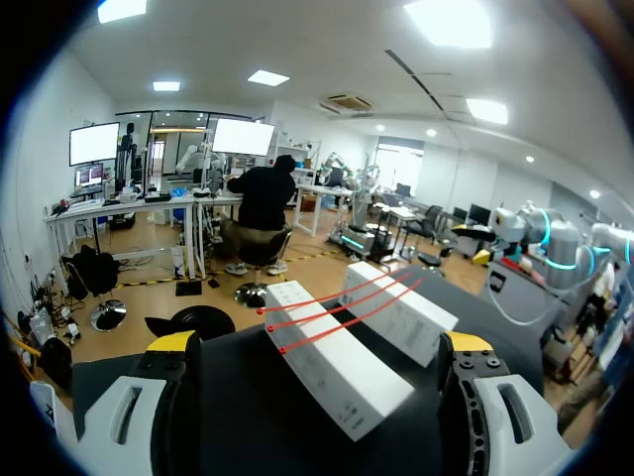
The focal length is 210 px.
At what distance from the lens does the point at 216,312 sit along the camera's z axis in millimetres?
849

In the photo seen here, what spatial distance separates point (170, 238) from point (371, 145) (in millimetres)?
5730

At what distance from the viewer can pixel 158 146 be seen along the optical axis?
359.7 cm

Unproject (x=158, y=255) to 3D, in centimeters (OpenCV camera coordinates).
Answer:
(-183.9, 11.4, 185.1)

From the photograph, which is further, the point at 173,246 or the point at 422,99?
the point at 422,99

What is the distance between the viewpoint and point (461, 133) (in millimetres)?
3020

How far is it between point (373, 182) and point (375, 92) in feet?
5.259

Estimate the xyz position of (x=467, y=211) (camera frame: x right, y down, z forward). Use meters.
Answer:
(3.184, -0.734, 3.763)

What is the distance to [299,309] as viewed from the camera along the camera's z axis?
31.3 cm

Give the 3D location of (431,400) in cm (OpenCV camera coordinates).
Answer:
(20.3, 28.6, 26.9)

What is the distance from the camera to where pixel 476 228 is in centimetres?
45.8

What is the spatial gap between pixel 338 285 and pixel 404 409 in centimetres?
187.2

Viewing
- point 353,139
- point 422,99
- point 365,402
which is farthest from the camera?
point 353,139

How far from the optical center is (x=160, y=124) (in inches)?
136.33

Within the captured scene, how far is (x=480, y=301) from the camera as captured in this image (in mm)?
641

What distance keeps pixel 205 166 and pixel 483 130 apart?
172.47 inches

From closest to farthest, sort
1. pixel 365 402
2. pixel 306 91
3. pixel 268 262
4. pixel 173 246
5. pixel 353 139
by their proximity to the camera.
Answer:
pixel 365 402 < pixel 268 262 < pixel 173 246 < pixel 306 91 < pixel 353 139

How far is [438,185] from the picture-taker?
15.043 feet

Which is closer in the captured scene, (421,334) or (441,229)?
(421,334)

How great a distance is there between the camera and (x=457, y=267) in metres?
3.235

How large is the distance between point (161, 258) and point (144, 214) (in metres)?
2.067

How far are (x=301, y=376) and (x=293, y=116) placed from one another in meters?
5.137
